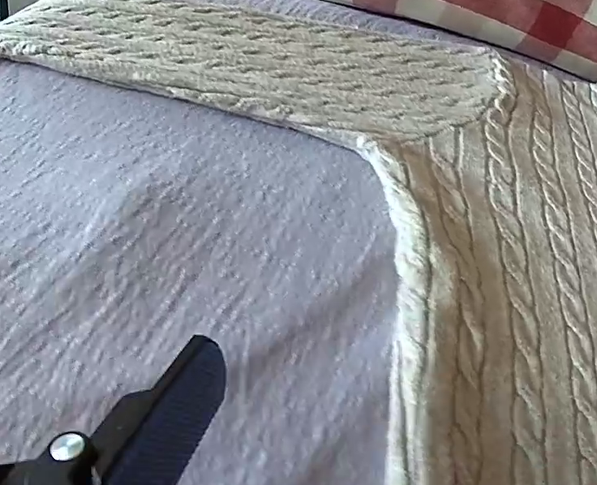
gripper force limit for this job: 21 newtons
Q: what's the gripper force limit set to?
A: the gripper force limit is 21 newtons.
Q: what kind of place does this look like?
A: it looks like the top of a bed with soft covers on it.
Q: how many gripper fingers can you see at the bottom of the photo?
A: just one
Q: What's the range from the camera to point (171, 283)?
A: 17.5 centimetres
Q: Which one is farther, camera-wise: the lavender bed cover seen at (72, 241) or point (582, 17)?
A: point (582, 17)
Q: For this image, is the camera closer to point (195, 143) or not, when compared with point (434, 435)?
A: no
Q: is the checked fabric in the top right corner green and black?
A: no, the checked fabric is red and a pale cream colour.
